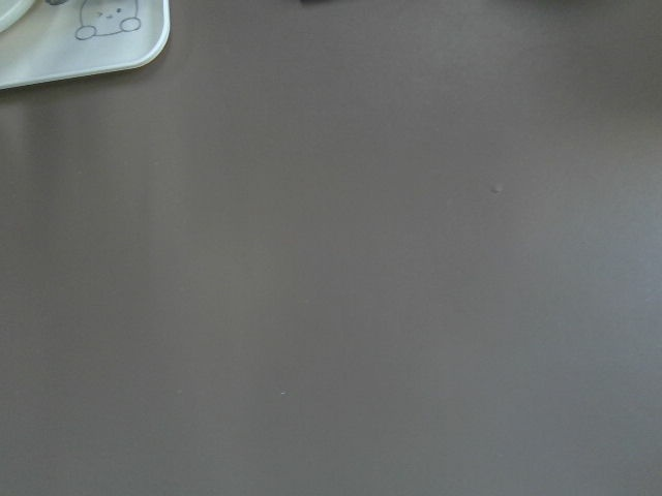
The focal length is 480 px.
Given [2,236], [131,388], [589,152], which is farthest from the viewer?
[2,236]

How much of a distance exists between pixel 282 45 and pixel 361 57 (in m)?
0.064

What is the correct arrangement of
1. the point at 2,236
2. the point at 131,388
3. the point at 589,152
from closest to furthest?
the point at 589,152 < the point at 131,388 < the point at 2,236

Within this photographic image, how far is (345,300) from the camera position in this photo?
0.359 m

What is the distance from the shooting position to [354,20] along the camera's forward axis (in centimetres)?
37.0

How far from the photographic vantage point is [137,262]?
38.8 cm

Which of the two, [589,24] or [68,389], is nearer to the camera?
[589,24]

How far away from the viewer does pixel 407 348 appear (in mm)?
350

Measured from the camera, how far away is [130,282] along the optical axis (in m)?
0.388

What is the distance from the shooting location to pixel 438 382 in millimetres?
345

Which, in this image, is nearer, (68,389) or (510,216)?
(510,216)

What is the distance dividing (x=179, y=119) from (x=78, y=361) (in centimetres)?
21.5

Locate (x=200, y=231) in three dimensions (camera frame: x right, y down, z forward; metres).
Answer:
(-0.105, -0.012, 0.380)

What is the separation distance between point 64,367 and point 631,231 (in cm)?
44.5

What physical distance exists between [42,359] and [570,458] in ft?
1.355

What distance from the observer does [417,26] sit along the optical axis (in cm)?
36.2

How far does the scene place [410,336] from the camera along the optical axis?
0.350 metres

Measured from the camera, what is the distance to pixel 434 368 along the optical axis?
1.135 feet

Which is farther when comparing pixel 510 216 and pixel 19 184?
pixel 19 184

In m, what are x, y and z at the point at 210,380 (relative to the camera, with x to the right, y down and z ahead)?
(-0.095, 0.105, 0.372)

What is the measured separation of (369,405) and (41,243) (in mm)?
302

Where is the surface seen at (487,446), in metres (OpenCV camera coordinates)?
(0.110, 0.142, 0.337)

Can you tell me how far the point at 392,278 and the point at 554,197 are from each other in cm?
12.8
